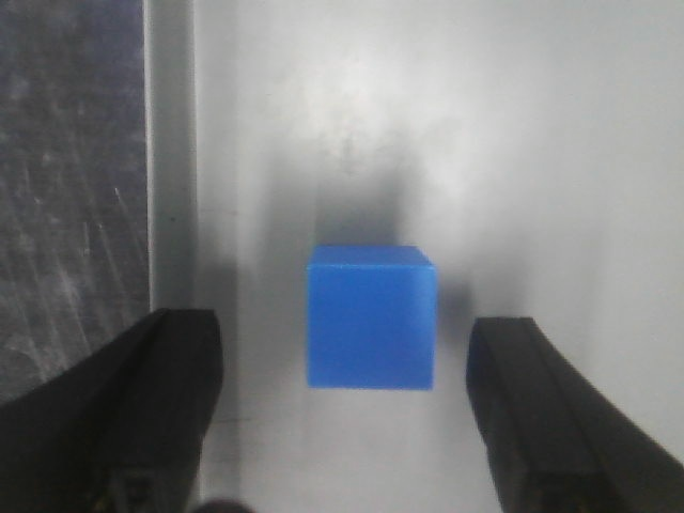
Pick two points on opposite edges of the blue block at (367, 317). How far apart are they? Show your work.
Actual size ≈ 3.3 cm
Edge pixels: (308, 317), (435, 317)
Size in pixels = 435 - 308 = 127 px
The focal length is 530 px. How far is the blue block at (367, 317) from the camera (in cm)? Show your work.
Depth = focal length × actual size / size in pixels = 530 × 3.3 / 127 = 13.8 cm
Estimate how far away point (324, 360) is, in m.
0.138
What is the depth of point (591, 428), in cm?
8.1
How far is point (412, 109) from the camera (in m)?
0.166
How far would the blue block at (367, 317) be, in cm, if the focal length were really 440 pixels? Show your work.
Depth = focal length × actual size / size in pixels = 440 × 3.3 / 127 = 11.4 cm
